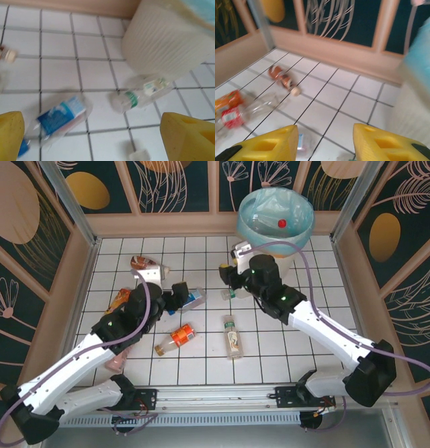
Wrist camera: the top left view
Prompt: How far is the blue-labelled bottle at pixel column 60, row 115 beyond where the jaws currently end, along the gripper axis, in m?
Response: 0.171 m ahead.

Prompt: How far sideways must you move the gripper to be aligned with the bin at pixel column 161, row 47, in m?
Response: Best guess: 0.169 m right.

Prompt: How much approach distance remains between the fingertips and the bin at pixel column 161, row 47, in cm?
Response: That'd be 31.7 cm.

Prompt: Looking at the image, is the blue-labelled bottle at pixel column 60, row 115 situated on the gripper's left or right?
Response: Left, judging by the image.

